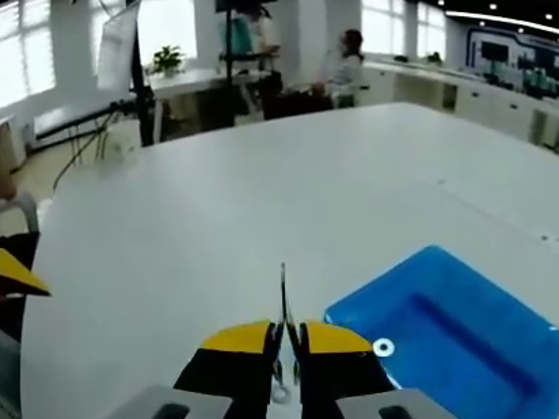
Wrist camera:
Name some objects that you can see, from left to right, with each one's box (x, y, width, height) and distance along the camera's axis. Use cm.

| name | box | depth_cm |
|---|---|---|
| green potted plant | [152, 46, 31, 30] | 263.2 |
| small white ring | [271, 384, 21, 21] | 15.5 |
| small white ring | [373, 338, 22, 20] | 18.3 |
| black monitor | [480, 42, 29, 20] | 369.6 |

